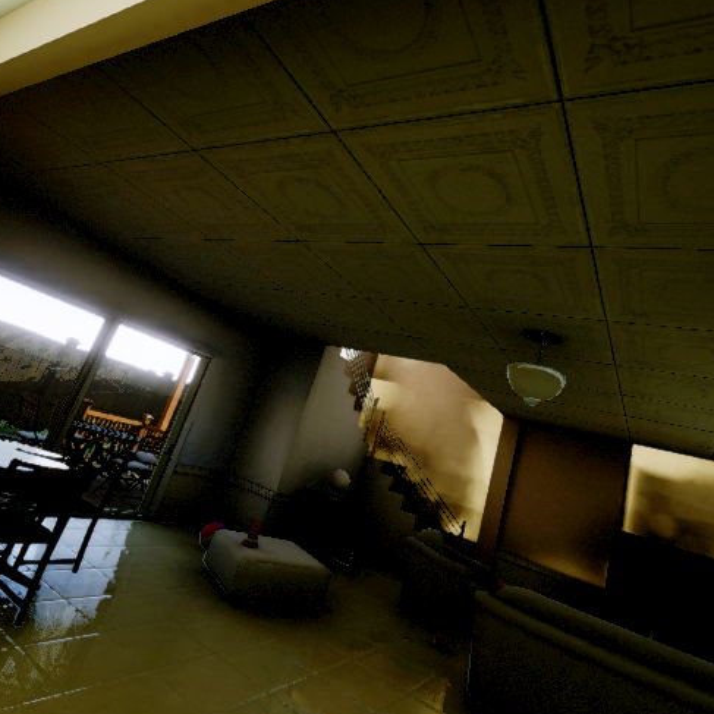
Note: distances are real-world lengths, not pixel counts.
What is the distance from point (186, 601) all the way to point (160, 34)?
4.12 metres

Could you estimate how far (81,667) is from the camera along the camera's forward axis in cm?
284

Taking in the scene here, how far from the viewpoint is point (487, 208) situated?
2266 millimetres

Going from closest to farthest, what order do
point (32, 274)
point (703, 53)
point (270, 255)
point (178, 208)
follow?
point (703, 53) → point (178, 208) → point (270, 255) → point (32, 274)

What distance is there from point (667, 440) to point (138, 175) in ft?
22.2

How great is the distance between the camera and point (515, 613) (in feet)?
11.8

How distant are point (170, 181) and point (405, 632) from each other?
460 centimetres

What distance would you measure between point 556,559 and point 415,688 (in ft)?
14.3

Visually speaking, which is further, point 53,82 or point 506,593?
point 506,593

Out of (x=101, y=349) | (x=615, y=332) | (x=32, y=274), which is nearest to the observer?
(x=615, y=332)

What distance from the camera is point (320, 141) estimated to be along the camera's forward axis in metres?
2.17

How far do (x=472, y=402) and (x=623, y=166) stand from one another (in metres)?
7.18

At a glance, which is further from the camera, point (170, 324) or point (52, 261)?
point (170, 324)

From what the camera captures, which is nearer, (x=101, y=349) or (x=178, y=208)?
(x=178, y=208)

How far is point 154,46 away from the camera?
1.90m

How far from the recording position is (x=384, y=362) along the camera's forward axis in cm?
986

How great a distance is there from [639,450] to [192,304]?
6.81m

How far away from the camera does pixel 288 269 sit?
413 cm

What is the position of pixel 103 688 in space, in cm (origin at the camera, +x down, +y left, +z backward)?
(170, 130, -272)

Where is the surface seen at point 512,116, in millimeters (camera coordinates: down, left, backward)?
(-900, -580, -1635)

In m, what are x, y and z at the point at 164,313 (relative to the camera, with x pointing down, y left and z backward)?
(-0.57, 2.32, -5.87)

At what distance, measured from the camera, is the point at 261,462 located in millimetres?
6812

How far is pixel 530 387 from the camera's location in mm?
3577
